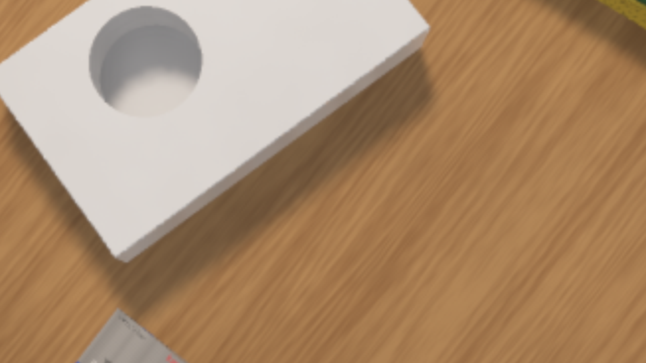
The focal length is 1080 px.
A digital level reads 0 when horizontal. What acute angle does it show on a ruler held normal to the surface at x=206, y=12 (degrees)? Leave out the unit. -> 90
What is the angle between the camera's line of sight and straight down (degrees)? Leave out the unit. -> 8
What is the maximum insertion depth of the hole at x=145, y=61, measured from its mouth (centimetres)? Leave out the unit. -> 2.5
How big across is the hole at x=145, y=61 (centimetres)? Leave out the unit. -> 4.3
